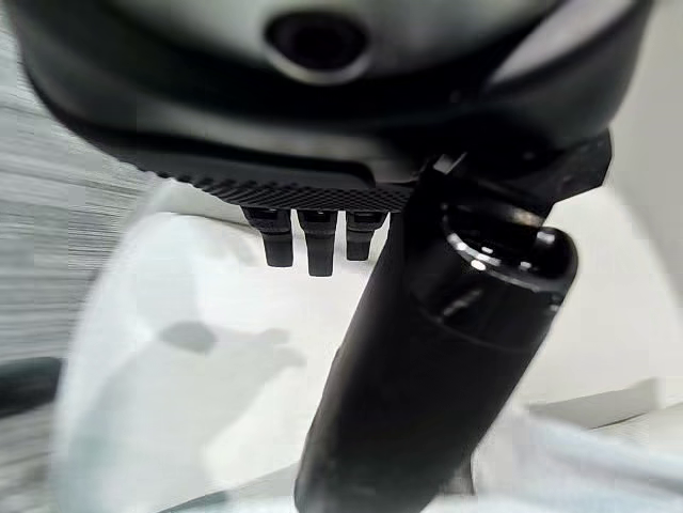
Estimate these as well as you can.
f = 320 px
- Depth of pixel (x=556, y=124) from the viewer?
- roughly 0.058 metres
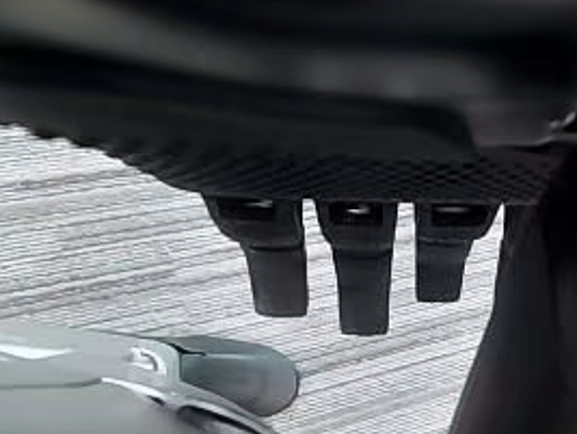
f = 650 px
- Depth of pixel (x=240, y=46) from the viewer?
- roughly 0.061 metres
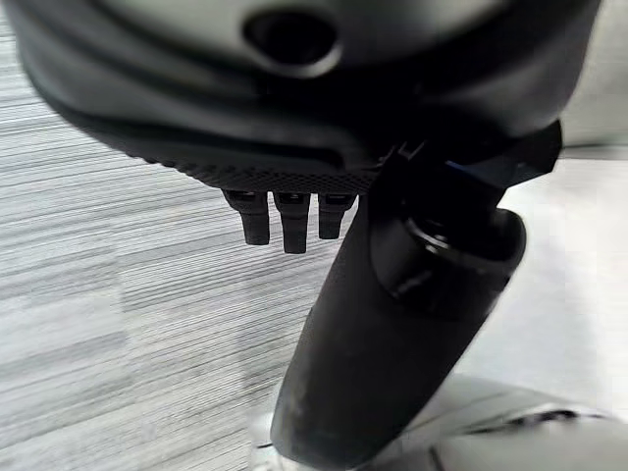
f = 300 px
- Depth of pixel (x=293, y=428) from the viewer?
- roughly 0.108 metres
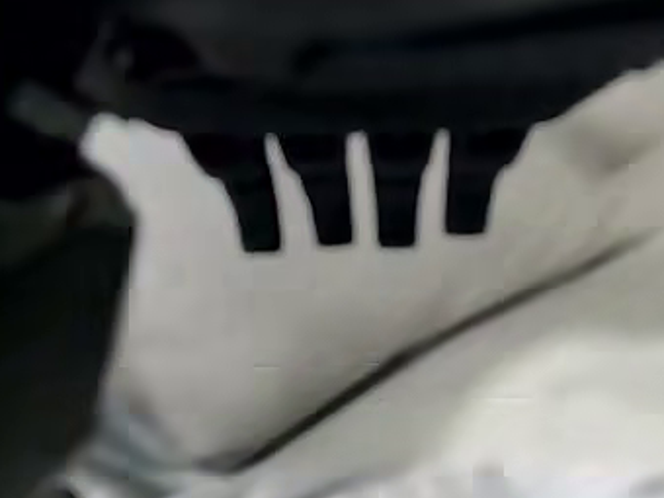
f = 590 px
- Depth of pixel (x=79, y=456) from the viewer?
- roughly 0.095 metres
